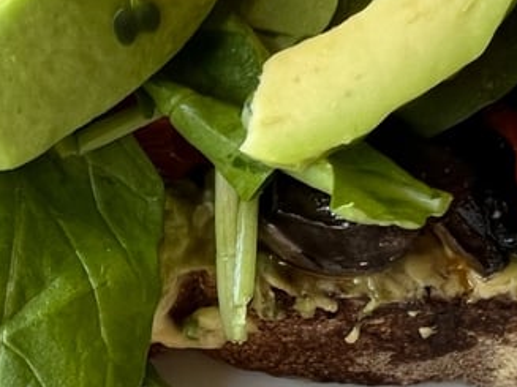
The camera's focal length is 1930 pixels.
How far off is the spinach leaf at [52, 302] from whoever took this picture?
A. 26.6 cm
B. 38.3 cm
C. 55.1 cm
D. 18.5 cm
A.
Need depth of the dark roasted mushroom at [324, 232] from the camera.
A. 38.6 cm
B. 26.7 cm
B.
